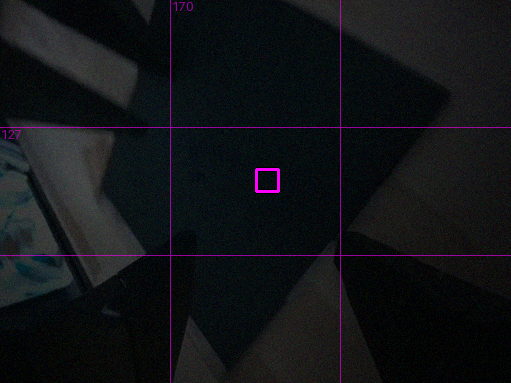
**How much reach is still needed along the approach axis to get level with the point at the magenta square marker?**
1.5 cm

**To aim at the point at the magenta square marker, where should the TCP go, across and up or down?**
left 0.2 cm / up 1.8 cm

